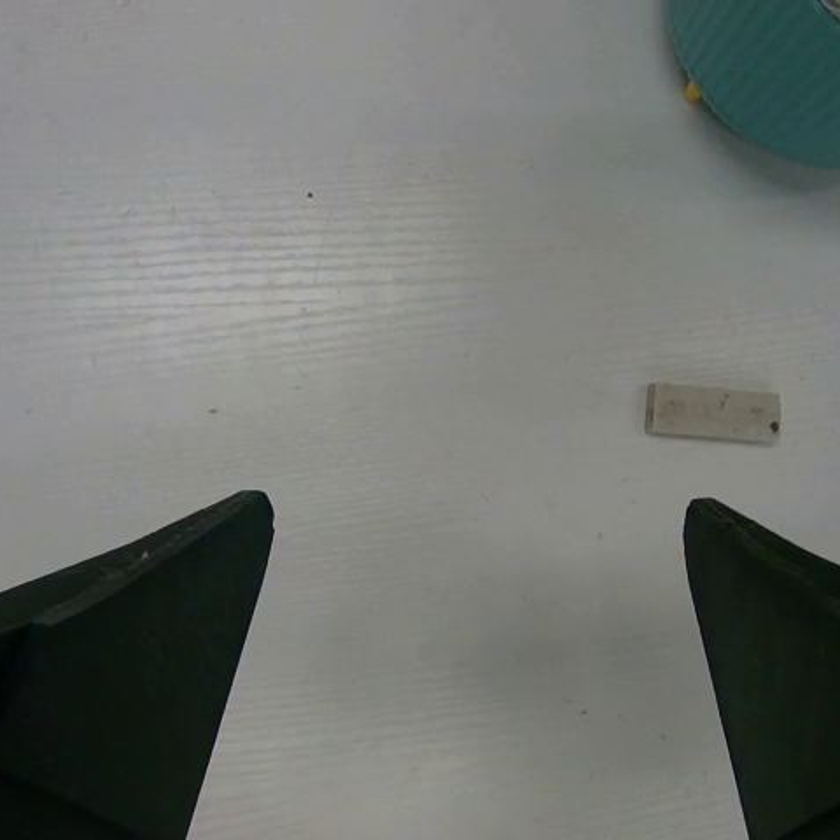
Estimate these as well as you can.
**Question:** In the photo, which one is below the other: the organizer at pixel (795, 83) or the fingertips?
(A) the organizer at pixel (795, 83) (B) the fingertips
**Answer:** (B) the fingertips

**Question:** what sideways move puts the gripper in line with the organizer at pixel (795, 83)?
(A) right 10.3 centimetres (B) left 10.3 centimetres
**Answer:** (A) right 10.3 centimetres

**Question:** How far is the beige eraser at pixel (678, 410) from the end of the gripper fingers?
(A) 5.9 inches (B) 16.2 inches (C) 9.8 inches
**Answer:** (A) 5.9 inches

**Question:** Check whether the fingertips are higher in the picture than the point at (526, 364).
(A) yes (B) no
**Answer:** (B) no

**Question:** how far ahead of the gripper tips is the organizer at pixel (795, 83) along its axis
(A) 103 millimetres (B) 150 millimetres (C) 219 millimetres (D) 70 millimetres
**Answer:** (B) 150 millimetres

